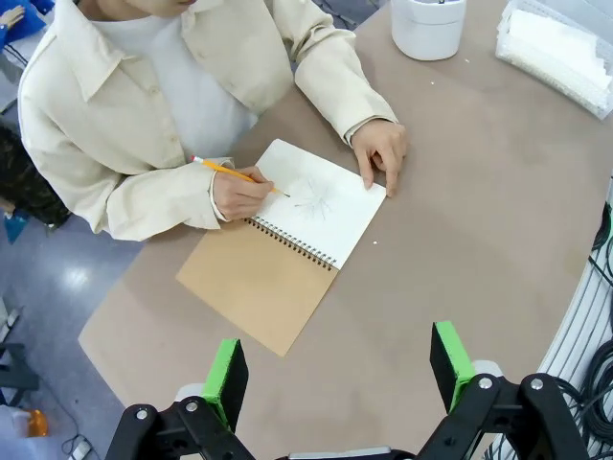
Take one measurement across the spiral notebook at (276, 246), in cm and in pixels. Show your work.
Real span ≈ 28.1 cm
Edge pixels: (228, 319), (332, 163)
Span in pixels = √((332 - 228)² + (319 - 163)²) = 187 px
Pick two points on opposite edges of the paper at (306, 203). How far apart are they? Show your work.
Real span ≈ 13.2 cm
Edge pixels: (288, 235), (331, 163)
Span in pixels = √((331 - 288)² + (235 - 163)²) = 84 px
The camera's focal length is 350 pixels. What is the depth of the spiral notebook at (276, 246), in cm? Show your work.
Distance from the camera = focal length · real span / span in pixels = 350 · 28.1 / 187 = 52.6 cm
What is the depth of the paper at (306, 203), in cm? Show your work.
Distance from the camera = focal length · real span / span in pixels = 350 · 13.2 / 84 = 55.0 cm
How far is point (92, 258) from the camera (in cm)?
154.5
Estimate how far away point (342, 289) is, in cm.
46.3
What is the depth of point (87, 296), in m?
1.470
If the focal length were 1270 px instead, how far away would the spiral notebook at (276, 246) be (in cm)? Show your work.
Distance from the camera = focal length · real span / span in pixels = 1270 · 28.1 / 187 = 190.8 cm
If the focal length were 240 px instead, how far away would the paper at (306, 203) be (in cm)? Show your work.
Distance from the camera = focal length · real span / span in pixels = 240 · 13.2 / 84 = 37.7 cm
